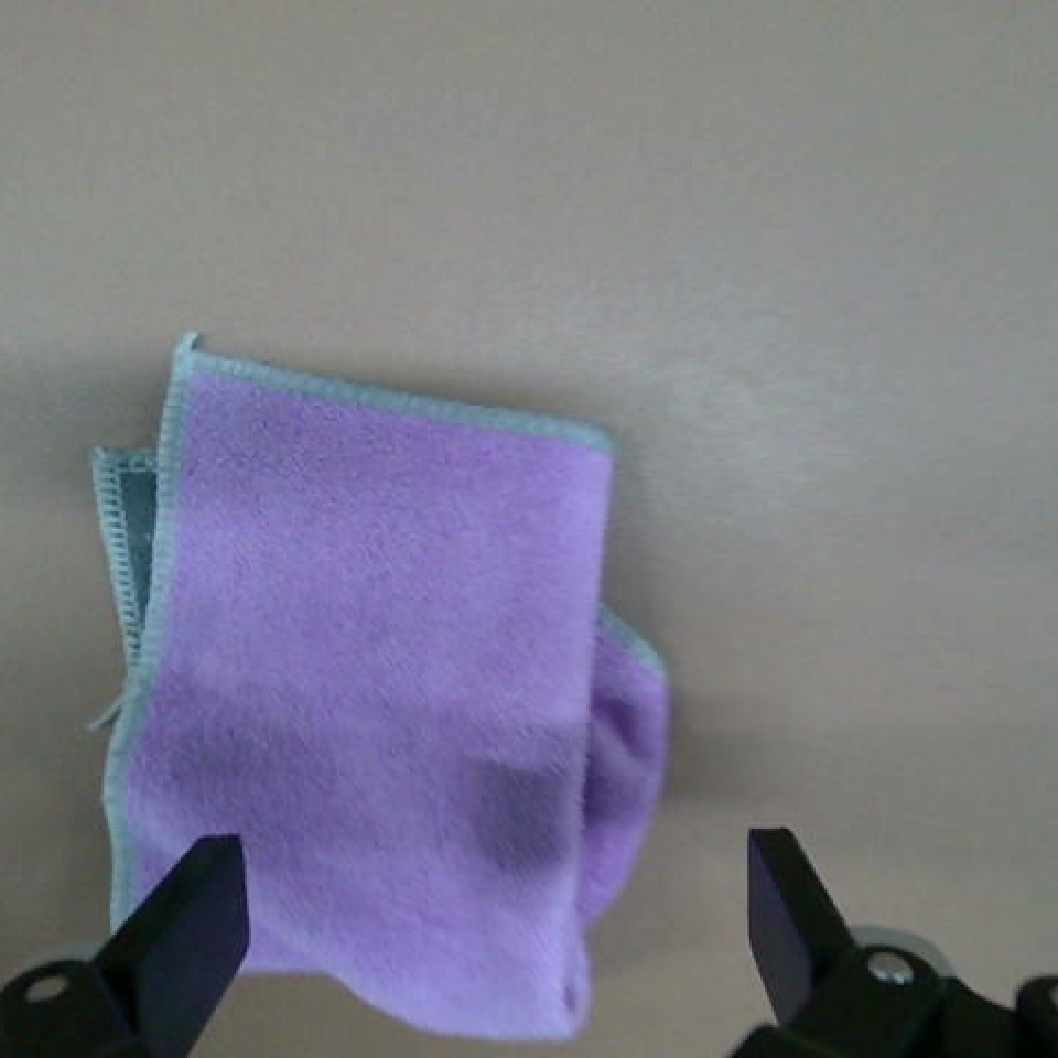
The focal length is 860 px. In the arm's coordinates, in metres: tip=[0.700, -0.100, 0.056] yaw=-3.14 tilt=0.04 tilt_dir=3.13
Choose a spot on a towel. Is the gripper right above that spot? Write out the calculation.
Towel: at (375, 675)
Going straight down, the gripper lands at: (502, 769)
Gap right in the picture: about -0.030 m
Gap up in the picture: about 0.023 m
Picture right, in the arm's axes = (cos(yaw), sin(yaw)) = (cos(-3.14), sin(-3.14)) = (-1.000, -0.002)
Picture up, in the arm's axes = (-sin(yaw), cos(yaw)) = (0.002, -1.000)
Move = gap right * picture right + gap up * picture up = -0.030 * (-1.000, -0.002) + 0.023 * (0.002, -1.000) = (0.030, -0.023) m
Goal = tip + move = (0.700, -0.100) + (0.030, -0.023) = (0.730, -0.123) m
Distance to move = sqrt(0.030^2 + (-0.023)^2) = 0.038 m
Lined up (within 0.02 m)? 0.038 >= 0.02, so no
